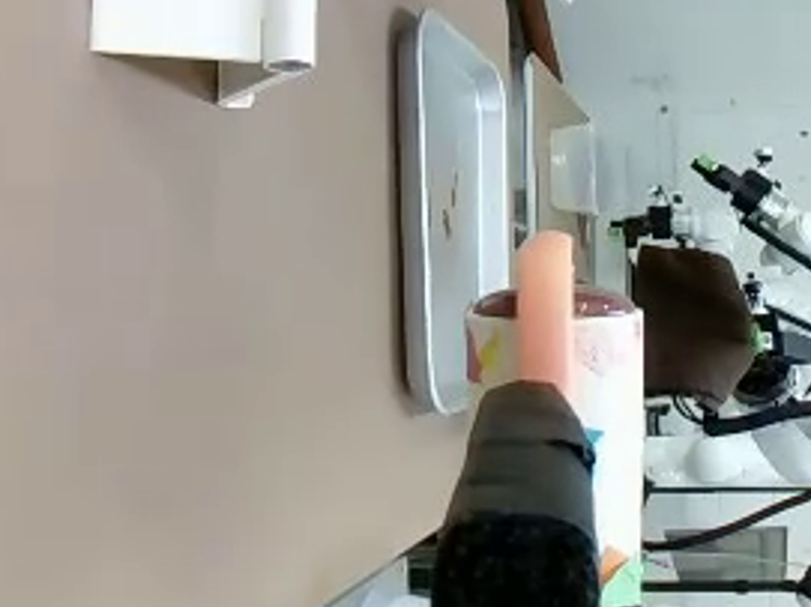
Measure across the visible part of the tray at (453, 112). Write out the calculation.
Physical size ≈ 37.2 cm
Opposite edges: (450, 24), (461, 407)
Size in the image = √((461 - 450)² + (407 - 24)²) = 383 px
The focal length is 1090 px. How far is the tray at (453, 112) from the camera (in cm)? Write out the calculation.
Depth = focal length × physical size / size in the image = 1090 × 37.2 / 383 = 105.9 cm
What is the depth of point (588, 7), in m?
4.037
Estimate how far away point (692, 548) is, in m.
2.727
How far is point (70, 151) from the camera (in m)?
0.479
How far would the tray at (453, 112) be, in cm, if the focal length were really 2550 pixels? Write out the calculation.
Depth = focal length × physical size / size in the image = 2550 × 37.2 / 383 = 247.7 cm
